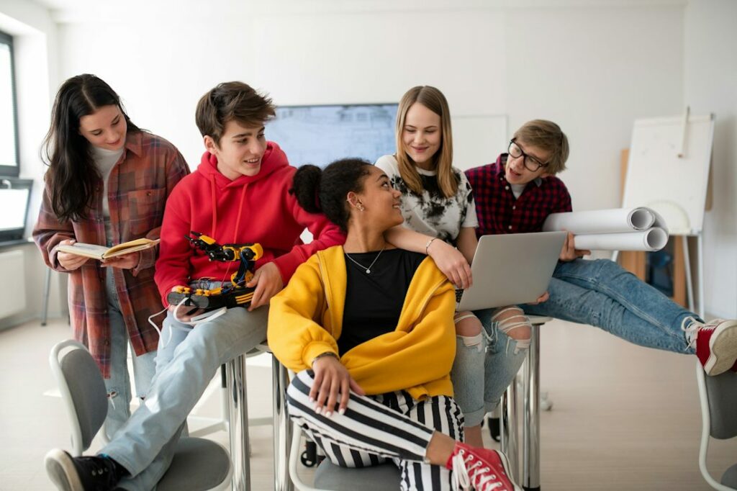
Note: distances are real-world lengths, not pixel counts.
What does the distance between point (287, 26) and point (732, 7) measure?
353 centimetres

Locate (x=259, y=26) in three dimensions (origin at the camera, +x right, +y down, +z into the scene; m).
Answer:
(-0.97, -1.95, 5.34)

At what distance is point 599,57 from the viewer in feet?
17.3

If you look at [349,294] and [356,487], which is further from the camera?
[349,294]

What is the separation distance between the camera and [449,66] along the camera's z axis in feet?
17.4

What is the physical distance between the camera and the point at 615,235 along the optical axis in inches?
77.8

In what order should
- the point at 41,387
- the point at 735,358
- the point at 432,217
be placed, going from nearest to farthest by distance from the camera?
the point at 735,358
the point at 432,217
the point at 41,387

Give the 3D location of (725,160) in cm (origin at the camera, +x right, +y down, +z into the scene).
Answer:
(280, -67, 471)

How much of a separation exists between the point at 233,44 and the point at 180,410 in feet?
15.0

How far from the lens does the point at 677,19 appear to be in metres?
5.20

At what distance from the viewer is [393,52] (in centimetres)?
532

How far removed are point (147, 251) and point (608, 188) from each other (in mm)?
4518

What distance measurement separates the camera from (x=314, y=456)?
7.64 feet

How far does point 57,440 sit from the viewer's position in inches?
106

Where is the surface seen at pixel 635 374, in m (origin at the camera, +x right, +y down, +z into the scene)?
(1.53, 0.74, 3.43)

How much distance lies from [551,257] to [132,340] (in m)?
1.38

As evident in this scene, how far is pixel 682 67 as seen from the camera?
5.26m

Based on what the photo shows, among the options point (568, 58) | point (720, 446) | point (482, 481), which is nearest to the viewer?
point (482, 481)

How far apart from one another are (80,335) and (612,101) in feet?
15.7

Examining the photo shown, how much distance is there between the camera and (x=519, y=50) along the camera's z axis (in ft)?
17.3

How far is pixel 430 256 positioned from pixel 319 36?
414 cm

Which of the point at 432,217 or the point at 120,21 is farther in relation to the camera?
the point at 120,21

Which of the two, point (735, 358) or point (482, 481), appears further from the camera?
point (735, 358)
